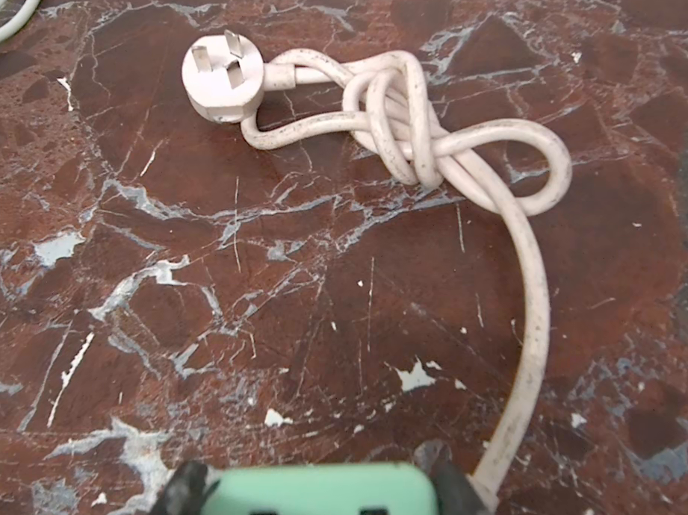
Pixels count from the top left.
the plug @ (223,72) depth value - 22cm
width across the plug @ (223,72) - 4cm
